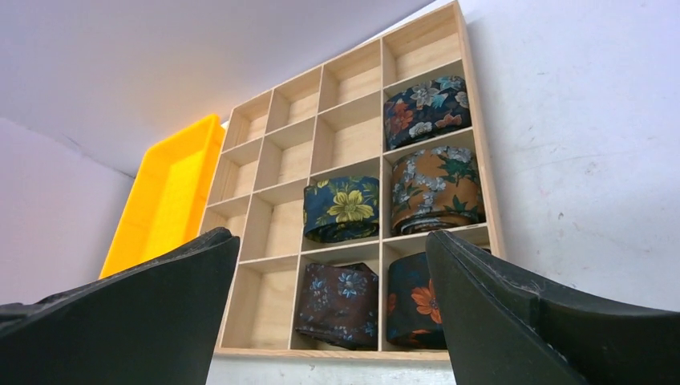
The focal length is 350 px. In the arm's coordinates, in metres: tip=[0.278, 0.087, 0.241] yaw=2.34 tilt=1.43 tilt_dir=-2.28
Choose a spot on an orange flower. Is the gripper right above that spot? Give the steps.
Orange flower: pixel (423, 297)
Where the gripper would land: (476, 321)
Offset right in the image: about -0.026 m
Offset up in the image: about 0.014 m
Image right, in the arm's axes = (cos(yaw), sin(yaw)) = (cos(2.34), sin(2.34)) = (-0.696, 0.718)
Image up, in the arm's axes = (-sin(yaw), cos(yaw)) = (-0.718, -0.696)
Move = offset right * image right + offset up * image up = -0.026 * (-0.696, 0.718) + 0.014 * (-0.718, -0.696) = (0.008, -0.028) m
Target = tip + move = (0.278, 0.087) + (0.008, -0.028) = (0.286, 0.059) m
Distance to move = sqrt(0.008^2 + (-0.028)^2) = 0.029 m
Lined up (within 0.02 m)? 0.029 >= 0.02, so no
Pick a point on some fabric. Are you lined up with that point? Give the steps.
Fabric: pixel (426, 110)
Where the gripper would land: (476, 321)
Offset right in the image: about 0.001 m
Offset up in the image: about 0.221 m
Image right, in the arm's axes = (cos(yaw), sin(yaw)) = (cos(2.34), sin(2.34)) = (-0.696, 0.718)
Image up, in the arm's axes = (-sin(yaw), cos(yaw)) = (-0.718, -0.696)
Move = offset right * image right + offset up * image up = 0.001 * (-0.696, 0.718) + 0.221 * (-0.718, -0.696) = (-0.159, -0.153) m
Target = tip + move = (0.278, 0.087) + (-0.159, -0.153) = (0.119, -0.066) m
Distance to move = sqrt((-0.159)^2 + (-0.153)^2) = 0.221 m
Lined up (within 0.02 m)? 0.221 >= 0.02, so no
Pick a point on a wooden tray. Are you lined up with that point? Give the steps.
Wooden tray: pixel (303, 139)
Where the gripper would land: (476, 321)
Offset right in the image: about -0.219 m
Offset up in the image: about 0.310 m
Image right, in the arm's axes = (cos(yaw), sin(yaw)) = (cos(2.34), sin(2.34)) = (-0.696, 0.718)
Image up, in the arm's axes = (-sin(yaw), cos(yaw)) = (-0.718, -0.696)
Move = offset right * image right + offset up * image up = -0.219 * (-0.696, 0.718) + 0.310 * (-0.718, -0.696) = (-0.070, -0.373) m
Target = tip + move = (0.278, 0.087) + (-0.070, -0.373) = (0.208, -0.286) m
Distance to move = sqrt((-0.070)^2 + (-0.373)^2) = 0.380 m
Lined up (within 0.02 m)? 0.380 >= 0.02, so no
